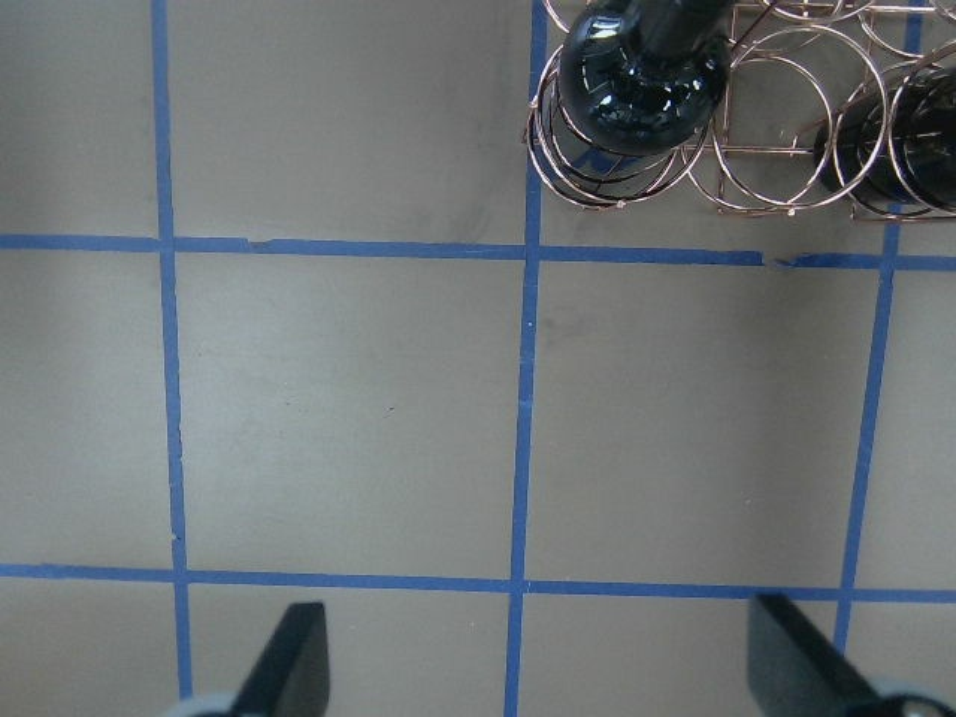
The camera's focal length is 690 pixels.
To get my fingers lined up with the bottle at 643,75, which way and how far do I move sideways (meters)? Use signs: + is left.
-0.050

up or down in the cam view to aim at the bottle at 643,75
up

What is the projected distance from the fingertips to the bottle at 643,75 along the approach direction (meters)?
0.122

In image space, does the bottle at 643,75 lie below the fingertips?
no

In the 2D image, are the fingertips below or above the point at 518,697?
above

